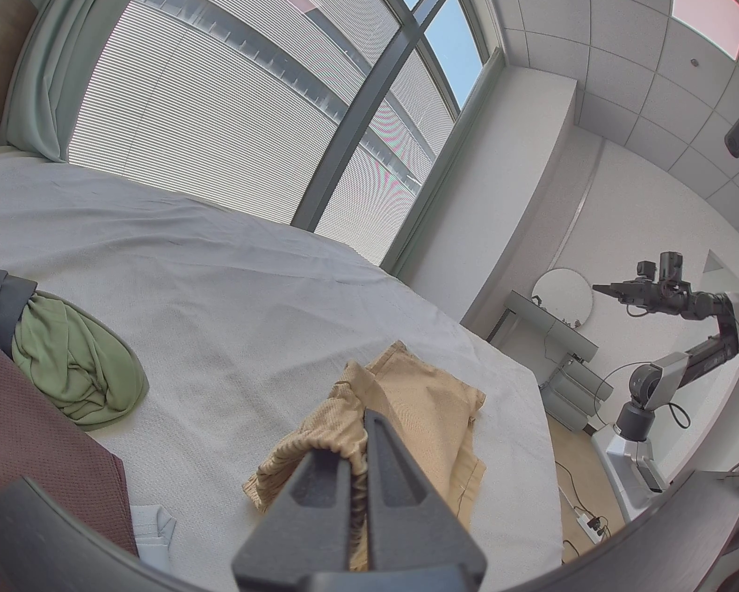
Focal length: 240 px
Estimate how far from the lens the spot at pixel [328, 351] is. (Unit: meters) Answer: The depth is 0.391 meters.
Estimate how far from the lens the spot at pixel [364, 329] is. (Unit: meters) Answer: The depth is 0.545 meters.
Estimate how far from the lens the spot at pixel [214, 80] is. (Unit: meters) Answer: The depth is 0.669 meters.
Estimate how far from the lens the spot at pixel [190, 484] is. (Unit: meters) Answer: The depth is 0.124 meters.
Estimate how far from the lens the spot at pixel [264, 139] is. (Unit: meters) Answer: The depth is 1.019 meters.
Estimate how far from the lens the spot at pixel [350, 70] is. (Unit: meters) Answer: The depth is 1.107 meters.
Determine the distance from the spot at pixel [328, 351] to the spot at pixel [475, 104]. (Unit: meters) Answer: ~2.580 meters
